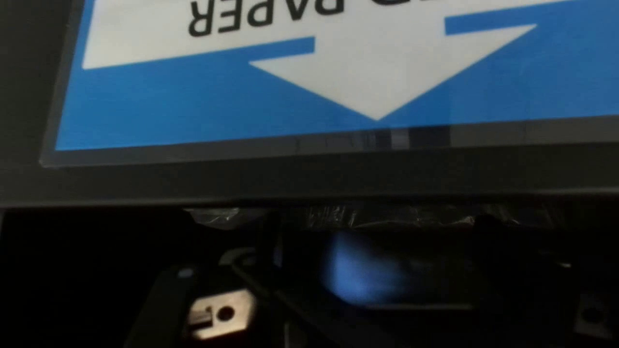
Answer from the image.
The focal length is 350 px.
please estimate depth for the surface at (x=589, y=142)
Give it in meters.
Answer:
0.101 meters
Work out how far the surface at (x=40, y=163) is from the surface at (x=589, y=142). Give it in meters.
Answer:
0.206 meters
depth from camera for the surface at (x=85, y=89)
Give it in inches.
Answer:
6.2 inches
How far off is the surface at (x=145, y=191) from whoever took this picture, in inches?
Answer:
5.5 inches
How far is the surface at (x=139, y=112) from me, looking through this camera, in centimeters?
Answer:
14.7 centimeters
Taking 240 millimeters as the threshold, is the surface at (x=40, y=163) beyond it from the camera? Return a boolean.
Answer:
False
